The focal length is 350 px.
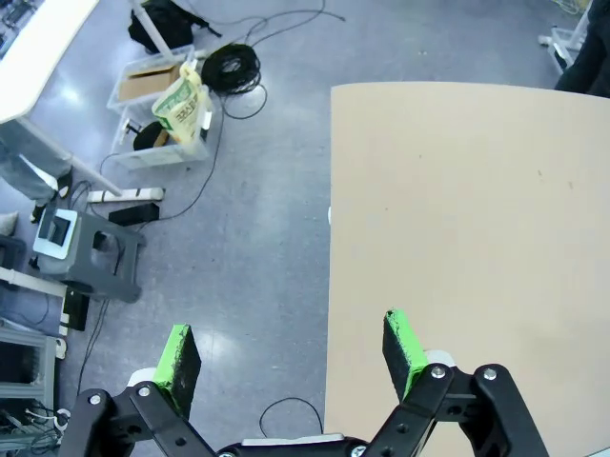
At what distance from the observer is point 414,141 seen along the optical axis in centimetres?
47.9

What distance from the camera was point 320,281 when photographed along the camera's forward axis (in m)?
1.385

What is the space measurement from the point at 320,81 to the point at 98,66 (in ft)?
6.283

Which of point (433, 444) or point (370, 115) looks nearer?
point (433, 444)

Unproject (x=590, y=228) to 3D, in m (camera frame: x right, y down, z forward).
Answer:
(0.421, -0.007, 0.385)

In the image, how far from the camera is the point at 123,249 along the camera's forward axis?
1.576 metres

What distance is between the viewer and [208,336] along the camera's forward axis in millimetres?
1420

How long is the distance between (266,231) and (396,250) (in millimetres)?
1094

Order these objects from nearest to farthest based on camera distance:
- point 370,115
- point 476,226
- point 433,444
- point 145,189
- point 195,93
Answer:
point 433,444 < point 476,226 < point 370,115 < point 195,93 < point 145,189

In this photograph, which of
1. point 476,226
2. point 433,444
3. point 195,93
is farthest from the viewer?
point 195,93

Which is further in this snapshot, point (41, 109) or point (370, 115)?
point (41, 109)

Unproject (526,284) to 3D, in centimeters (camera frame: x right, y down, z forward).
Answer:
(29.1, 6.7, 38.6)

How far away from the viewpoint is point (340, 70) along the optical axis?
1.649 metres

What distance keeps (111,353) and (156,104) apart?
123.2 centimetres

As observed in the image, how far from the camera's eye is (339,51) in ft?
5.552

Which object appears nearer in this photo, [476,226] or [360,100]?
[476,226]

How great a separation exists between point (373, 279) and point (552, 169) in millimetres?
328

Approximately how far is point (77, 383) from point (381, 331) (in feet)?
6.092

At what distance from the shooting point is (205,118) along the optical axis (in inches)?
62.99

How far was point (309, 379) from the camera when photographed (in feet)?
4.229

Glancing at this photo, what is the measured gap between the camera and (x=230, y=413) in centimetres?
130.7

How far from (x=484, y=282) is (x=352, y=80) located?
1479mm

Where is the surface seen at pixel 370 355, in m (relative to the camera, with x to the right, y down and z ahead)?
(0.080, 0.149, 0.398)
